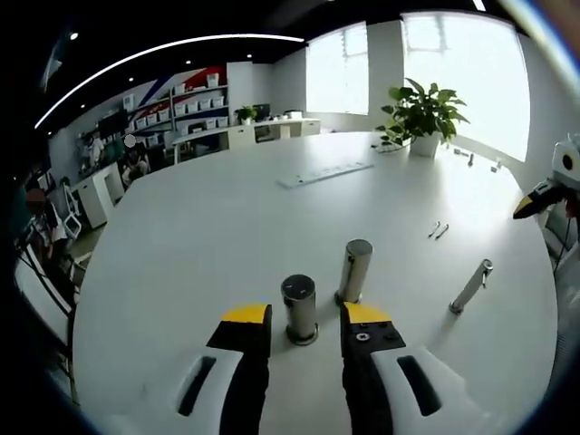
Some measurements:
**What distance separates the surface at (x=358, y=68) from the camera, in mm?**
2396 mm

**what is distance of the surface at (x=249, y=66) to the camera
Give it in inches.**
156.6 in

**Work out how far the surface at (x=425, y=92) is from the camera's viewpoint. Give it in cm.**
57.4 cm

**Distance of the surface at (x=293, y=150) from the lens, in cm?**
68.9 cm

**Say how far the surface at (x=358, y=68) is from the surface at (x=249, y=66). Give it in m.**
3.423 m

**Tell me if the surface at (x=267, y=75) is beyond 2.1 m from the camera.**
yes

